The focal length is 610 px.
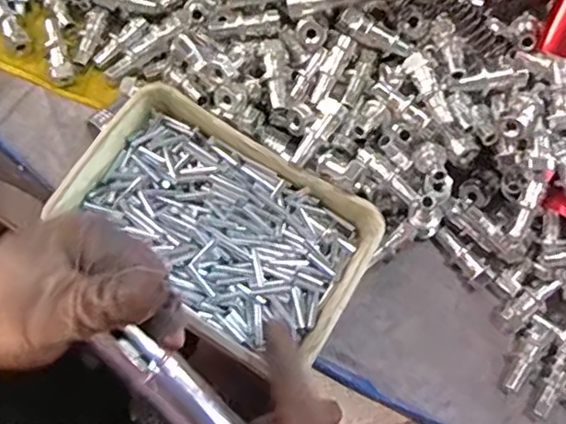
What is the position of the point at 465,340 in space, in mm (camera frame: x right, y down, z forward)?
(133, 94, 449)

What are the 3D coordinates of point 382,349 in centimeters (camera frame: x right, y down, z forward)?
(7.1, 9.7, 43.4)

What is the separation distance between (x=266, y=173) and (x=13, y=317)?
8.62 inches

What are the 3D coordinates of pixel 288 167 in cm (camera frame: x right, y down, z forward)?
(0.4, -3.1, 43.0)

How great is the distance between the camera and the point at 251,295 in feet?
1.374

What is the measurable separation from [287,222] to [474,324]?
0.159 metres

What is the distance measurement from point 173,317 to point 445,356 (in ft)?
0.736

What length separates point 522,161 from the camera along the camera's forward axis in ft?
1.407

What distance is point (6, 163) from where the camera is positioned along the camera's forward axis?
44.1 centimetres

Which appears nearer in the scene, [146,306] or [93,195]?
[146,306]

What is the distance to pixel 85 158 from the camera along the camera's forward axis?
0.411 metres

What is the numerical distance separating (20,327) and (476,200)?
0.332 meters

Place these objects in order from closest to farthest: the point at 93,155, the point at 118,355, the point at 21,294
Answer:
the point at 21,294 < the point at 118,355 < the point at 93,155

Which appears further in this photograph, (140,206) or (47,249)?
(140,206)

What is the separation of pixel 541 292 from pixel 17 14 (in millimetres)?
456

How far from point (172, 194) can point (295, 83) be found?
0.122m

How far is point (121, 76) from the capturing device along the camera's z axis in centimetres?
46.6

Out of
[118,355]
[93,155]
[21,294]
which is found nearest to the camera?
[21,294]

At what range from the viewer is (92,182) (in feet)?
1.382

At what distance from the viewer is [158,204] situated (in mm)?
426

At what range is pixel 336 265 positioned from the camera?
1.418 ft

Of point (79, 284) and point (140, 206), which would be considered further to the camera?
point (140, 206)

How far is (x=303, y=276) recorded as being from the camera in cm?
42.8
